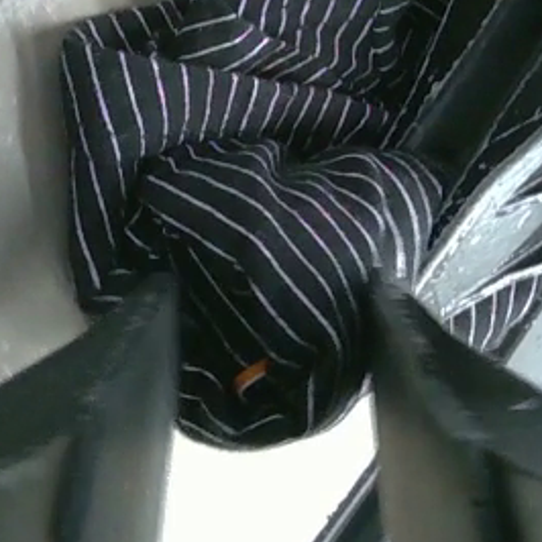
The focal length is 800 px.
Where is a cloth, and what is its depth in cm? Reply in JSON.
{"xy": [239, 113], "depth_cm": 14.8}
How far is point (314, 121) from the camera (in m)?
0.159
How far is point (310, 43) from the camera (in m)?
0.160
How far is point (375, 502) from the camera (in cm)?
28.8
